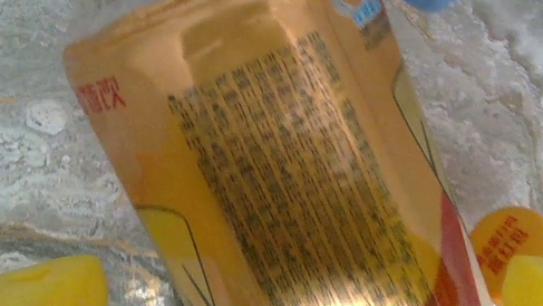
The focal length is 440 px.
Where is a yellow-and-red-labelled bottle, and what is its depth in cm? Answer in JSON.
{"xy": [270, 160], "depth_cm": 7.3}
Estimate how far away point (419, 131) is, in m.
0.09
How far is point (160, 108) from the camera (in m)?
0.07
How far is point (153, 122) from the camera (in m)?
0.07
